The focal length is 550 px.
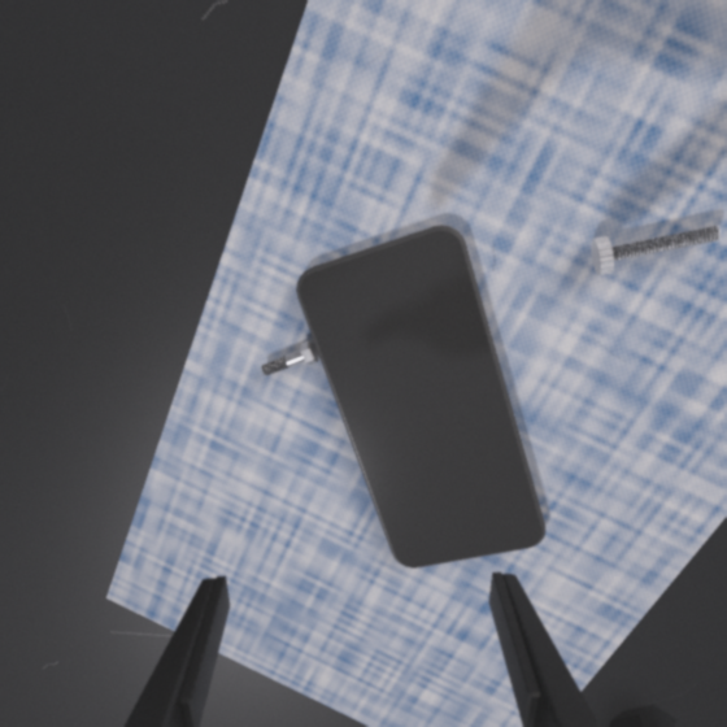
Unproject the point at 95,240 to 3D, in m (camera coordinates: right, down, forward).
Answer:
(-0.123, -0.056, 0.251)

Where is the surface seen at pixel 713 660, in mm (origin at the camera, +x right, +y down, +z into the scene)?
(170, 144, 265)

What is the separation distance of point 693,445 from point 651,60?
154 millimetres

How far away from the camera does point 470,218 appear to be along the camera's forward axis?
0.221 m

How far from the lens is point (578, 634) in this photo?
272 millimetres

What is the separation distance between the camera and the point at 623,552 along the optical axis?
254 mm

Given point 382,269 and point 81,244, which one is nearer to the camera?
point 382,269

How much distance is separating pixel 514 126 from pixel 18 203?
22.1 centimetres

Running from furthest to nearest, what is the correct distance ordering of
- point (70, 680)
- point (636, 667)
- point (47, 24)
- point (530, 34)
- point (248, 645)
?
point (70, 680), point (248, 645), point (636, 667), point (47, 24), point (530, 34)

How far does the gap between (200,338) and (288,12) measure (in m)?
0.140

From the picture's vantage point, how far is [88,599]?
1.049ft

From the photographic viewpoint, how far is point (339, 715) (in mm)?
315

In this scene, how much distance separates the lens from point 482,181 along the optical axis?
216 millimetres

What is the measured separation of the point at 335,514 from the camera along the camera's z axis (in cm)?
27.3

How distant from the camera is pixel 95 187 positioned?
24.3 centimetres

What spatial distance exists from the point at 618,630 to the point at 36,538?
31.6 centimetres

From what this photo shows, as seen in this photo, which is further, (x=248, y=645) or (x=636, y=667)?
(x=248, y=645)
